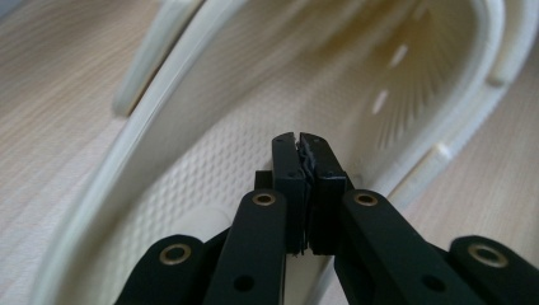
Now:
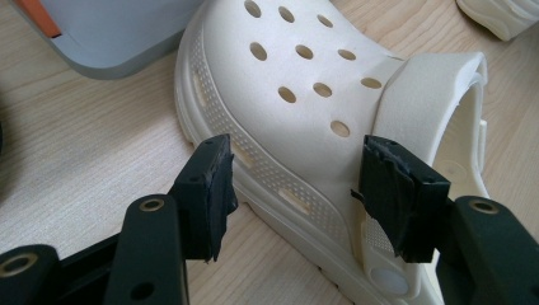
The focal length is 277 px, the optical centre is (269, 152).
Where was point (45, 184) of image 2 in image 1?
out of view
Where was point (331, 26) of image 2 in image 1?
out of view
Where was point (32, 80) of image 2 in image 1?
out of view
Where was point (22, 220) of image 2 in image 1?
out of view
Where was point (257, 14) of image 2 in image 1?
out of view
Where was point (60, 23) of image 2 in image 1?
out of view
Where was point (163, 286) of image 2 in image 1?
on the gripper
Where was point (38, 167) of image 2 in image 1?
out of view
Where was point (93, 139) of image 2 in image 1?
out of view
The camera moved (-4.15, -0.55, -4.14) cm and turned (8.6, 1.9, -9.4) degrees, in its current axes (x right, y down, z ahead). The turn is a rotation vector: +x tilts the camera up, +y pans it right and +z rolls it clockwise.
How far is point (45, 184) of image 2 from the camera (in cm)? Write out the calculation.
Same point in image 1: out of view, so can't triangulate
Depth by eye ≈ 13.6 cm
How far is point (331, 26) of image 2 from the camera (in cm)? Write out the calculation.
Same point in image 1: out of view, so can't triangulate
Depth by eye ≈ 13.4 cm
